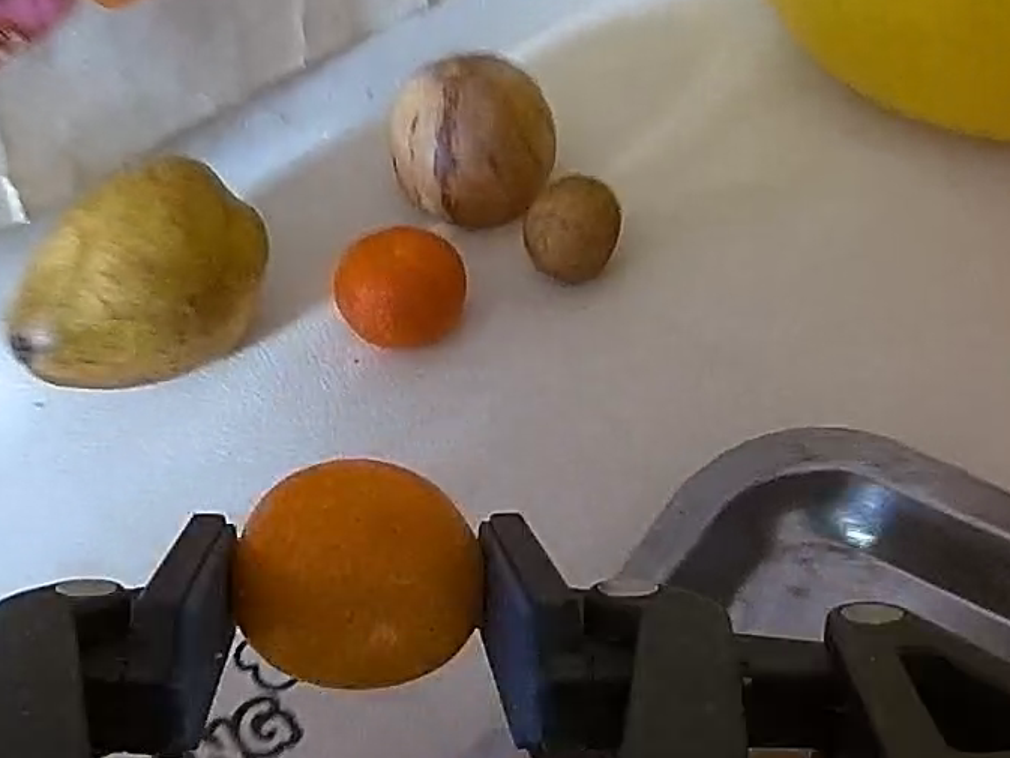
Q1. Across the image, toward the brown round fruit at <473, 123>, which way does the yellow-green fruit at <138, 285> need to go? Left or right?
A1. Right

Q2. Does the brown round fruit at <473, 123> span less than 3cm in width? (yes/no)
A2. No

Q3. Compared to the metal tray at <790, 529>, is the yellow bowl at <989, 21> more to the left or to the right in this photo?
A3. Right

Q4. Image-space vertical direction needed to move the metal tray at <790, 529> onto the yellow-green fruit at <138, 285>: up or down?
A4. Up

Q5. The brown round fruit at <473, 123> stays where it is. Does the yellow-green fruit at <138, 285> need to move up or down in the image to get there?
A5. Up

